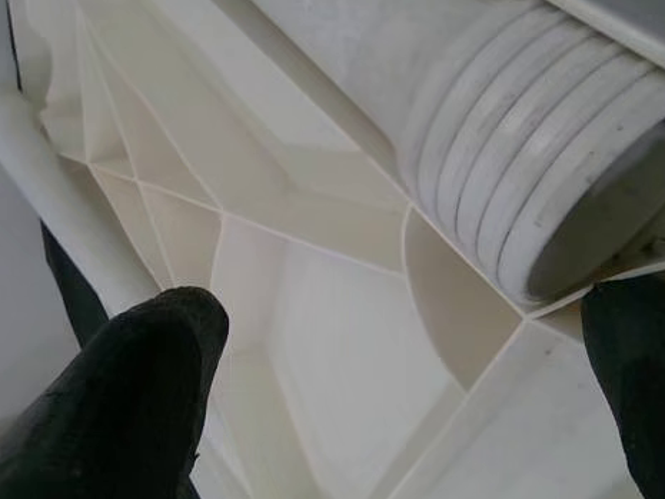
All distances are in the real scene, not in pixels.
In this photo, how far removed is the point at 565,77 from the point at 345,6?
58 millimetres

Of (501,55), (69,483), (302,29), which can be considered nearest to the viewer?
(69,483)

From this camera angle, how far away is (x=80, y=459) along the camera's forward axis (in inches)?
2.41

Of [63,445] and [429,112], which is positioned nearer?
[63,445]

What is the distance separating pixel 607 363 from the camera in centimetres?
8.4

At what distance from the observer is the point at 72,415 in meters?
0.065

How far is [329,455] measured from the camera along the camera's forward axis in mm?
249

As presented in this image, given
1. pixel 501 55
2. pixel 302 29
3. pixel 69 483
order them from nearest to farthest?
pixel 69 483, pixel 501 55, pixel 302 29

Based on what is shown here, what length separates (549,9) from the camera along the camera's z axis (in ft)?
0.281

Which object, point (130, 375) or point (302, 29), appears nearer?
point (130, 375)

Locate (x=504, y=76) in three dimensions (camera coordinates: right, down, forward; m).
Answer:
(0.026, -0.026, 0.087)

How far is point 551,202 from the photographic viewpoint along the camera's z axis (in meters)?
0.081

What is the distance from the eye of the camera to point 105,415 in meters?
0.066

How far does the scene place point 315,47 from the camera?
0.132 meters

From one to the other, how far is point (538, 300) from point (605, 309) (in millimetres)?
15

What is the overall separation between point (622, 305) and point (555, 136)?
0.082ft

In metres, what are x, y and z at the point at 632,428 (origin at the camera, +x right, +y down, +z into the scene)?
(0.041, 0.024, 0.078)

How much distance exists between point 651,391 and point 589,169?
0.029m

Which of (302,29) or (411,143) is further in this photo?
(302,29)

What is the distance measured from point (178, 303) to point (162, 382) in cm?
1.6

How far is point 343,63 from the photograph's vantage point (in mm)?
124

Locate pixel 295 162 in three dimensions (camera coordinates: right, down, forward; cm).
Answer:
(-1.2, -3.0, 20.5)
